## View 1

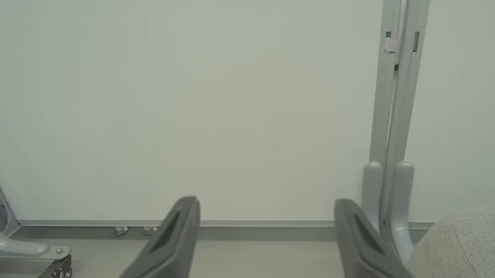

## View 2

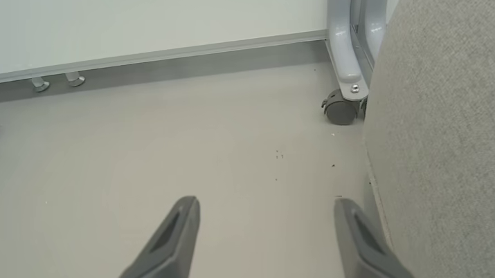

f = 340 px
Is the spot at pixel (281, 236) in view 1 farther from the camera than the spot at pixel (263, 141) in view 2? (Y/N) Y
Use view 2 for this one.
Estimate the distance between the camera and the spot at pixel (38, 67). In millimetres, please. 737
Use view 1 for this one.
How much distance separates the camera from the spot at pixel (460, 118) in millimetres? 676
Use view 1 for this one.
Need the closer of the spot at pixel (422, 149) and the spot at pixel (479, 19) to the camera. spot at pixel (479, 19)
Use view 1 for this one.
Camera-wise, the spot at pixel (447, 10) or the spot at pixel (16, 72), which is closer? spot at pixel (447, 10)
